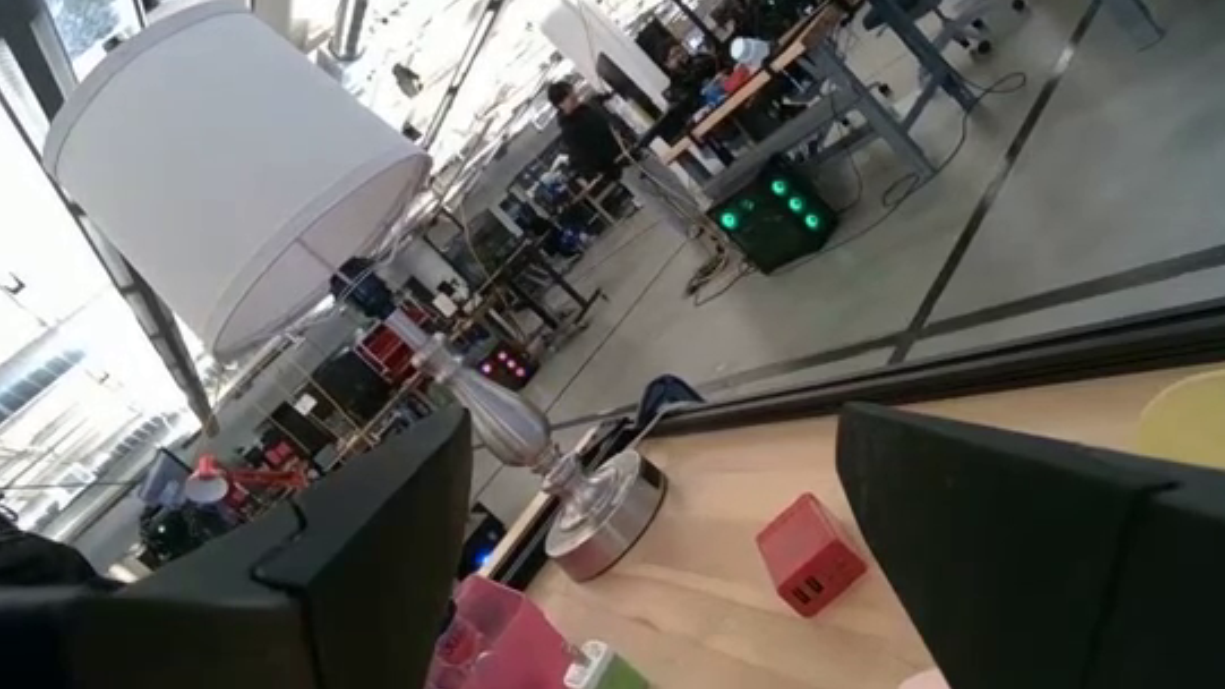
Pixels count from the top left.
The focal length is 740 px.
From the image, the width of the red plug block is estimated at 1.8 inches.
